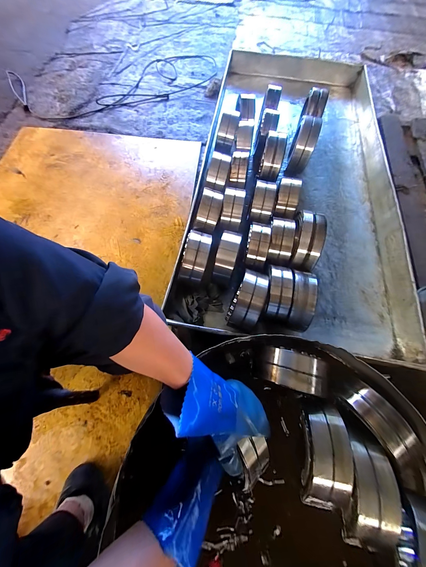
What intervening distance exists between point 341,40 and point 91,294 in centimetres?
217.8

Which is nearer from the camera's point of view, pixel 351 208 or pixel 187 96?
pixel 351 208

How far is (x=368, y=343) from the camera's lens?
678 mm

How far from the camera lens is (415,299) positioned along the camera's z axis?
633 mm

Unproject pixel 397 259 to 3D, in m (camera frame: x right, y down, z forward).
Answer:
(0.568, -0.079, 0.699)

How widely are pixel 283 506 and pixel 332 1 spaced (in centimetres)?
267.3

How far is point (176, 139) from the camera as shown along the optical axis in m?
1.064

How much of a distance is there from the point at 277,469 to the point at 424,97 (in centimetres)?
187.6

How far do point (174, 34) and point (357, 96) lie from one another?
1329 millimetres

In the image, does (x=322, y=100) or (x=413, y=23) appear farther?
(x=413, y=23)

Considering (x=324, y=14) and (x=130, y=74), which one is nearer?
(x=130, y=74)

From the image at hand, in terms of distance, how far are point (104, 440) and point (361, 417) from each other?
66.5cm

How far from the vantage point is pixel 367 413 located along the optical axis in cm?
45.5

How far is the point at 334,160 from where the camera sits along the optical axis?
91.7cm

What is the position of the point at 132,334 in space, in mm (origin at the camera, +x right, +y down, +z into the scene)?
(-104, 63, 281)

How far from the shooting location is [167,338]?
0.319 metres

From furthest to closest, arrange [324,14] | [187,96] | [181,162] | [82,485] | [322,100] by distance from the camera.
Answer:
[324,14] > [187,96] > [181,162] > [322,100] > [82,485]

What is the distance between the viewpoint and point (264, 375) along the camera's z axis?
458 millimetres

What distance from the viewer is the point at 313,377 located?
1.470 ft

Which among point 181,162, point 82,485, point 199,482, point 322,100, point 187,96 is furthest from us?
point 187,96

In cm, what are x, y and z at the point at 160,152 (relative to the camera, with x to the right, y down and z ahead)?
(-26.3, -65.4, 102.6)

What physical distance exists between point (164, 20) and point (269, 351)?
90.95 inches

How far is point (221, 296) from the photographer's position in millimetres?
709
